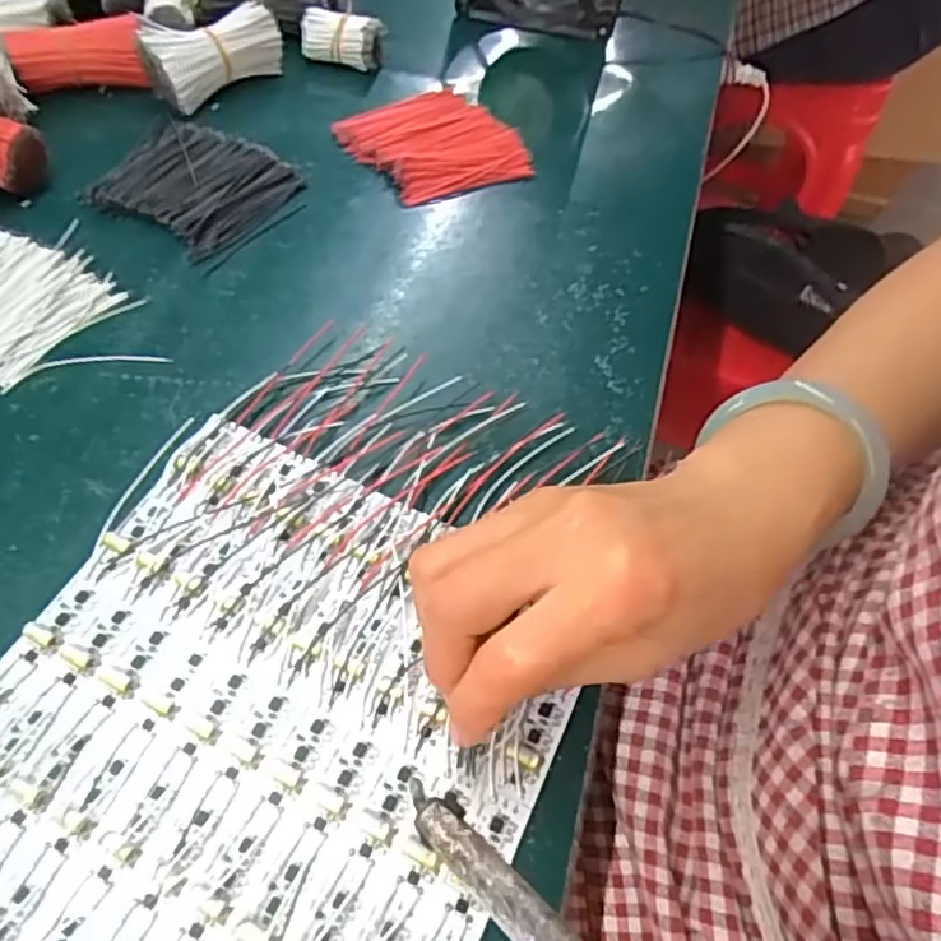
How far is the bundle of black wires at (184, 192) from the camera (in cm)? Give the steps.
Edges: (87, 200), (305, 185)
True span ≈ 12.8 cm
Span in the image = √((305 - 87)² + (200 - 185)²) = 219 px
Focal length ≈ 740 px
Distance from the camera = focal length · true span / span in the image = 740 · 12.8 / 219 = 43.3 cm
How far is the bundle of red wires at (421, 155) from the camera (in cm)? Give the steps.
Edges: (333, 126), (533, 173)
True span ≈ 12.7 cm
Span in the image = √((533 - 333)² + (173 - 126)²) = 205 px
Distance from the camera = focal length · true span / span in the image = 740 · 12.7 / 205 = 45.8 cm
